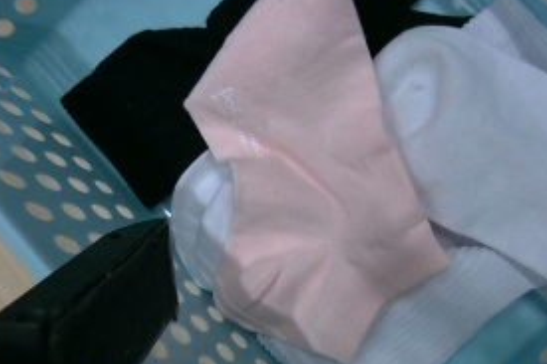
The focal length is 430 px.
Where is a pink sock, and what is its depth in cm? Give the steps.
Position in the image: (331, 247)
Edge pixels: (243, 18), (355, 350)
Apparent size = sqrt((355 - 243)**2 + (350 - 18)**2) = 350 px
Real size ~ 13.9 cm
Depth = focal length * real size / apparent size = 430 * 13.9 / 350 = 17.1 cm
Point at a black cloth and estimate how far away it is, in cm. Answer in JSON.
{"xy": [124, 102], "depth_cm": 20.3}
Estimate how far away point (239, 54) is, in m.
0.168
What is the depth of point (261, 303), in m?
0.180
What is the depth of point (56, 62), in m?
0.215
